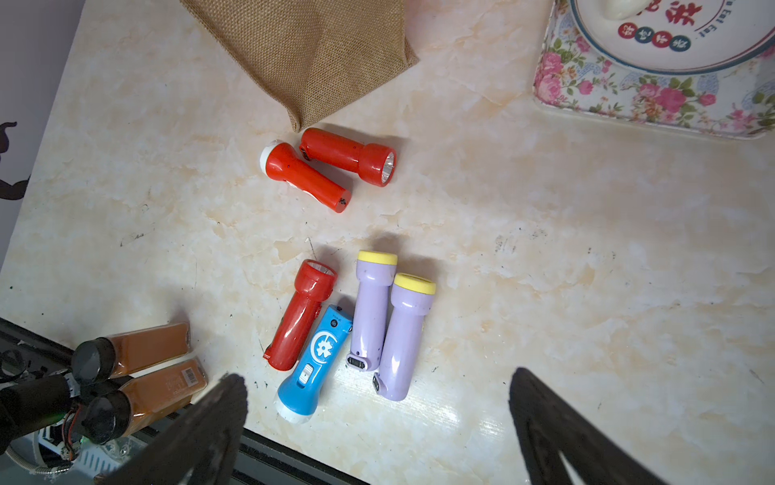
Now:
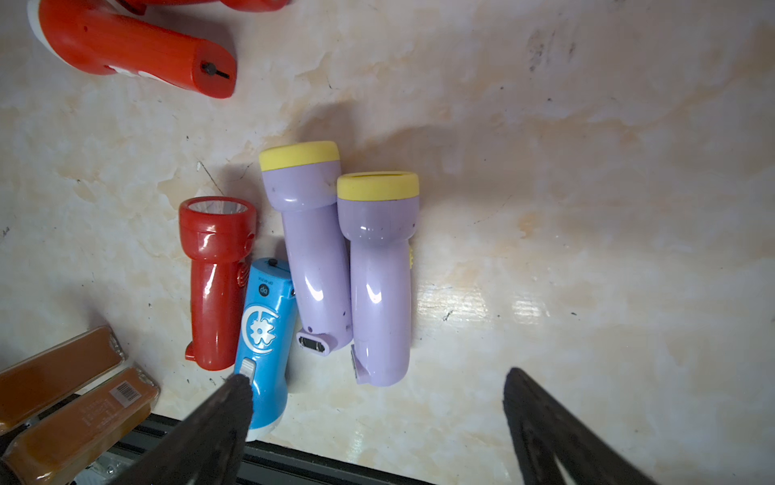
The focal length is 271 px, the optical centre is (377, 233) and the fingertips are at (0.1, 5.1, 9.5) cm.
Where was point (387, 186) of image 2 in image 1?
[422, 286]
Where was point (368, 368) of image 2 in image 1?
[387, 385]
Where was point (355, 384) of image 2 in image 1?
[367, 403]
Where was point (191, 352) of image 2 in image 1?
[269, 353]
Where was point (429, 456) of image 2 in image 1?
[403, 473]
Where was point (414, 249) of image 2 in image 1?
[424, 322]
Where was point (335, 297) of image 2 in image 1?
[377, 338]
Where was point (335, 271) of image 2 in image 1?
[381, 322]
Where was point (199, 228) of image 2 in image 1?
[313, 277]
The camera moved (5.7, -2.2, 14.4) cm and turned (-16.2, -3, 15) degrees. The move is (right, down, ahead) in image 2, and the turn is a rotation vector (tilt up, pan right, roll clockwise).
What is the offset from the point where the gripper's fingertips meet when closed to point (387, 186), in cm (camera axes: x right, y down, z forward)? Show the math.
In image 1: (422, 286)
Lens distortion: small
Corrected for the turn = (422, 286) rotated by (16.2, 3, -15) degrees = (438, 194)
Shift in x = 438 − 387 = 51 px
Pixels from centre = 438 − 377 = 61 px
Depth = (focal length × move right − pixels from centre × move ahead) ÷ shift = (271 × 5.7 − 61 × 14.4) ÷ 51 = (1544.7 − 878.4) ÷ 51 = 666.3 ÷ 51 = 13.1 cm
Right of the camera ≈ 0.5 cm
Down from the camera ≈ -2.1 cm
From the fingertips = (right, down, depth) − fingertips = (0.5, -2.1, 13.1) − (0.1, 5.1, 9.5) = (0.4, -7.2, 3.6) cm
Between the fingers? no
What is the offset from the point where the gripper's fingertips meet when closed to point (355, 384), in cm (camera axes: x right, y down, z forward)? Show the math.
In image 1: (367, 403)
Lens distortion: small, but non-square pixels can throw off triangulation
Depth by eye ≈ 21.3 cm
Right of the camera ≈ -1.8 cm
Down from the camera ≈ 11.1 cm
From the fingertips = (right, down, depth) − fingertips = (-1.8, 11.1, 21.3) − (0.1, 5.1, 9.5) = (-1.9, 6.0, 11.8) cm
Between the fingers? no
